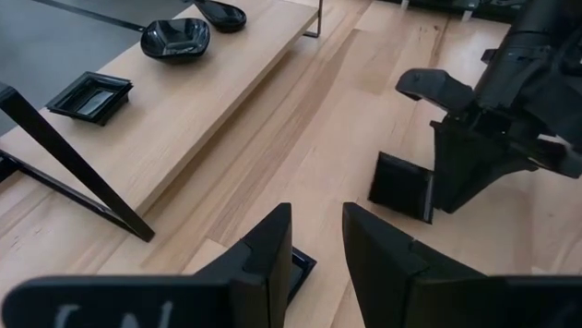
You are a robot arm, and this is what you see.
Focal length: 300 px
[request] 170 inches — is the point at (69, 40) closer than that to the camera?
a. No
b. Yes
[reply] b
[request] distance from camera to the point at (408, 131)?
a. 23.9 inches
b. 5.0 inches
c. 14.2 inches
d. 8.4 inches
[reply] c
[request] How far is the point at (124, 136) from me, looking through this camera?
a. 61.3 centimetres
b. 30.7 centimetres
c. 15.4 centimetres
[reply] b
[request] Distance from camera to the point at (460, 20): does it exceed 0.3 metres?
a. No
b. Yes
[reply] b
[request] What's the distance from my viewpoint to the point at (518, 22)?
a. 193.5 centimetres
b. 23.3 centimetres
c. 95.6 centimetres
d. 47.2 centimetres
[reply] b
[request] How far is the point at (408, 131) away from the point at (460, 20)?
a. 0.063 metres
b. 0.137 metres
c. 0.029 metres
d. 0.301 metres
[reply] d
